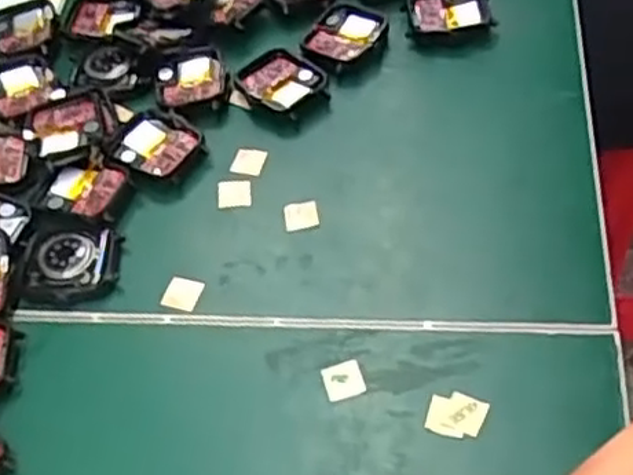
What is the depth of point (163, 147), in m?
0.425
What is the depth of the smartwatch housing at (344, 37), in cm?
47.2
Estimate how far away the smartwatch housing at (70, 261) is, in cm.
39.3
